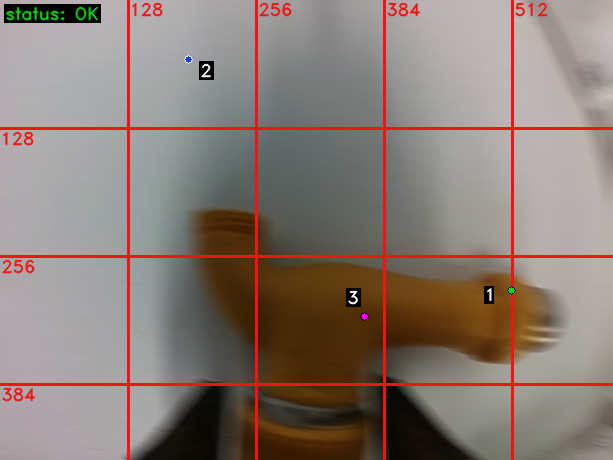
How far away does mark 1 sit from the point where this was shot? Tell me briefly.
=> That's 3.2 inches.
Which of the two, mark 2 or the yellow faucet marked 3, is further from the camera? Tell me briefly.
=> That's mark 2.
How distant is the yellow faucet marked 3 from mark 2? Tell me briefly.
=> It's about 4.3 inches.
